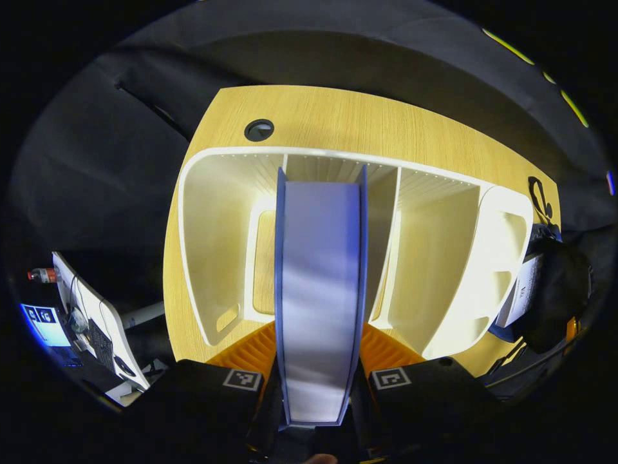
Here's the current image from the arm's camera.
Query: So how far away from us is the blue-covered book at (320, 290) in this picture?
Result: Roughly 9.7 cm.
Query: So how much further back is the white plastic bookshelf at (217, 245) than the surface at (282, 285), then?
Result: The white plastic bookshelf at (217, 245) is 10.4 cm farther back.
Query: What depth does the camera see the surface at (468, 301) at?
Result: Close to 14.1 cm.
